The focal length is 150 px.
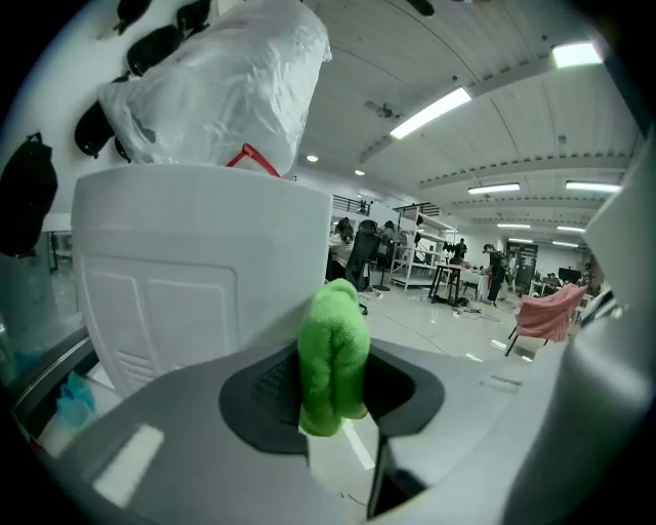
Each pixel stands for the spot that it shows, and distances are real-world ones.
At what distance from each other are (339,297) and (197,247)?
10.9cm

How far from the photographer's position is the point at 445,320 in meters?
1.76

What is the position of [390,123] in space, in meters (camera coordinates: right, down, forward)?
(0.998, -2.242, 1.903)

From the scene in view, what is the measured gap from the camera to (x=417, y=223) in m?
3.20

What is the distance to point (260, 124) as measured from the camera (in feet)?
0.46

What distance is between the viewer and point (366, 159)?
3000 millimetres

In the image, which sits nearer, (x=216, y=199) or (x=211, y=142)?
(x=216, y=199)

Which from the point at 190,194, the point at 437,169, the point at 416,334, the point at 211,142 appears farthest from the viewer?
the point at 437,169

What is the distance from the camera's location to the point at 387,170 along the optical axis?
3439 mm

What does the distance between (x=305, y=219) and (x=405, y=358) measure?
4.45 inches

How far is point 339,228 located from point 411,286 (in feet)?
9.32

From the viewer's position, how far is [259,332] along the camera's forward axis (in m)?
0.12

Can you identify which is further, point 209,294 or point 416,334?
point 416,334

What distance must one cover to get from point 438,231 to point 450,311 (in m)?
2.78

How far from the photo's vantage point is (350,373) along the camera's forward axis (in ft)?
0.26

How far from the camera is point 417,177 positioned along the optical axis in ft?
11.09

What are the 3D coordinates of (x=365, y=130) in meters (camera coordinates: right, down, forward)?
(0.661, -2.336, 2.222)

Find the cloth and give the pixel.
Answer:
(333, 353)
